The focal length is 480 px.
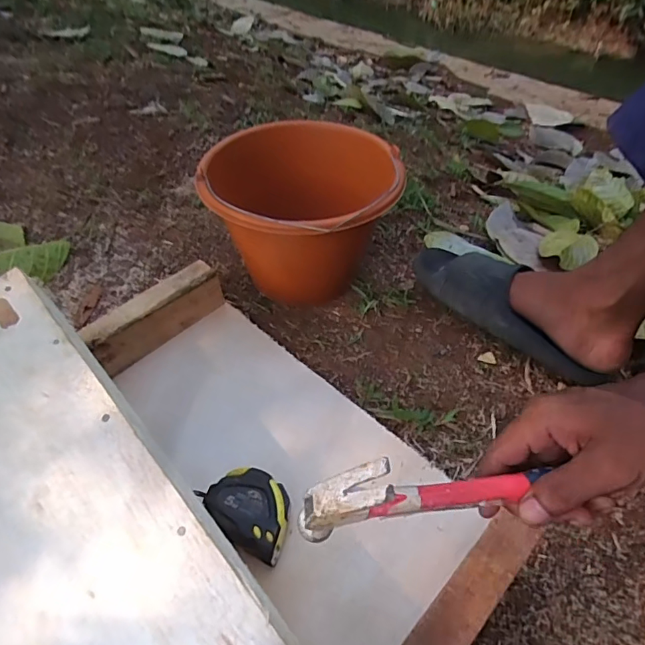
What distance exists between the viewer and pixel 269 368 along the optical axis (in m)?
0.579

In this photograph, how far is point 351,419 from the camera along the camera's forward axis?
20.81 inches

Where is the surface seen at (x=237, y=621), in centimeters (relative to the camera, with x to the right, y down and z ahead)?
(-5.4, 18.9, 30.2)

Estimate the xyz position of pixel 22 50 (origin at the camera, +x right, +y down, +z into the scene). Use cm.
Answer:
(-90.9, -82.4, 144.7)

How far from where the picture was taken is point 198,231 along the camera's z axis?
785 mm

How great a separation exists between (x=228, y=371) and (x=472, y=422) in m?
0.293

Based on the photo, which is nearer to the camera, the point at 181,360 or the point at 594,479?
the point at 594,479

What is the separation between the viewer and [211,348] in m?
0.611

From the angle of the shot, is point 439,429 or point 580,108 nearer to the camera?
point 439,429

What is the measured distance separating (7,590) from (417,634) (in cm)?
28.8

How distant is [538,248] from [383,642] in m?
0.603

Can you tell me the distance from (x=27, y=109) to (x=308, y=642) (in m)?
1.272

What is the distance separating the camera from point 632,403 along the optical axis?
0.920 ft

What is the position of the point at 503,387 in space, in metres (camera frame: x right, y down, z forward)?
(0.217, 0.078, 0.572)

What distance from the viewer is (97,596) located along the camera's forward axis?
0.316 meters

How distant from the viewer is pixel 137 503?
34.9 cm

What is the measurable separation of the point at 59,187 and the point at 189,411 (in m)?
0.601

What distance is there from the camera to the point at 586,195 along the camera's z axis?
91.8 cm

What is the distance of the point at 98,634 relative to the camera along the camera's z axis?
0.994 ft

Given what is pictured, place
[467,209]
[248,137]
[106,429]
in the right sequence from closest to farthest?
[106,429]
[248,137]
[467,209]

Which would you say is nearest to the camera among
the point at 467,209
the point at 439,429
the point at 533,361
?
the point at 439,429

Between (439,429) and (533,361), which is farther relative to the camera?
(533,361)

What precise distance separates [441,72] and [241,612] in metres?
2.613
